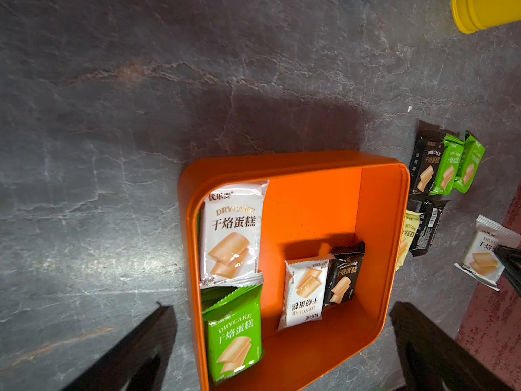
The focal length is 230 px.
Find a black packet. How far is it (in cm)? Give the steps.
Location: (344, 266)
Edge pixels: (341, 303), (348, 246)
Apparent span = sqrt((348 - 341)^2 + (303 - 246)^2) = 57 px
Physical span: about 6.6 cm
Depth = focal length * physical span / apparent span = 230 * 6.6 / 57 = 26.6 cm
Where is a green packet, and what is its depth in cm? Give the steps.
Location: (473, 148)
Edge pixels: (463, 192), (476, 139)
Apparent span = sqrt((476 - 463)^2 + (192 - 139)^2) = 55 px
Physical span: about 7.6 cm
Depth = focal length * physical span / apparent span = 230 * 7.6 / 55 = 31.8 cm
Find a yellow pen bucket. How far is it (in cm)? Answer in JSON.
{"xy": [487, 5], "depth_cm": 23.5}
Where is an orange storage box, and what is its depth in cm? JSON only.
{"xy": [335, 193], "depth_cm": 24.0}
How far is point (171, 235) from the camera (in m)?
0.172
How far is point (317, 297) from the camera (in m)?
0.239
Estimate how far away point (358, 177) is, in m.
0.250
